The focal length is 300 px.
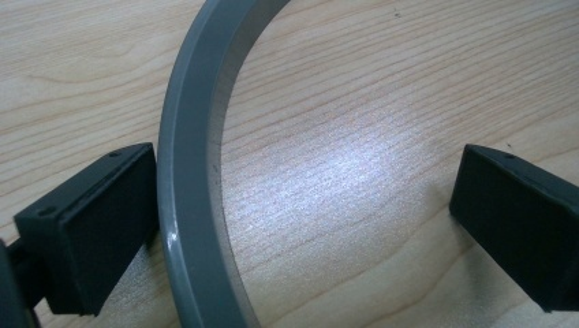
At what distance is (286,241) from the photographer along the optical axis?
92 millimetres

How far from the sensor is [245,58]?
118 millimetres

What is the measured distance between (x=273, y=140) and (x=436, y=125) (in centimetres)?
6.0

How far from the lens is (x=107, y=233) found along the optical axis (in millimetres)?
63

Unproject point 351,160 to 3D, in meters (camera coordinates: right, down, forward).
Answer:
(0.022, -0.001, 0.103)

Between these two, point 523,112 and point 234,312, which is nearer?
point 234,312

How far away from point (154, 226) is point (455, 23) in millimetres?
143

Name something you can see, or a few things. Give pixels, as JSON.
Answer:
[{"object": "grey ring", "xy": [194, 170]}]

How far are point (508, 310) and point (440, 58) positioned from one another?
94 millimetres

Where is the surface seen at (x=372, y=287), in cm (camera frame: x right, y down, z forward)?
(2.4, 3.7, 8.7)

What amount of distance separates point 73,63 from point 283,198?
99 mm

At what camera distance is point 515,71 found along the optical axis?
0.120 meters

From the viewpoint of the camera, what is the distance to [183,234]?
7.2 cm

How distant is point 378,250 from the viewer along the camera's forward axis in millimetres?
92

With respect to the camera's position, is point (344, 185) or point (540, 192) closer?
point (540, 192)

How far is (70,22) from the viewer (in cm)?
12.4

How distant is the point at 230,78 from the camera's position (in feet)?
0.352
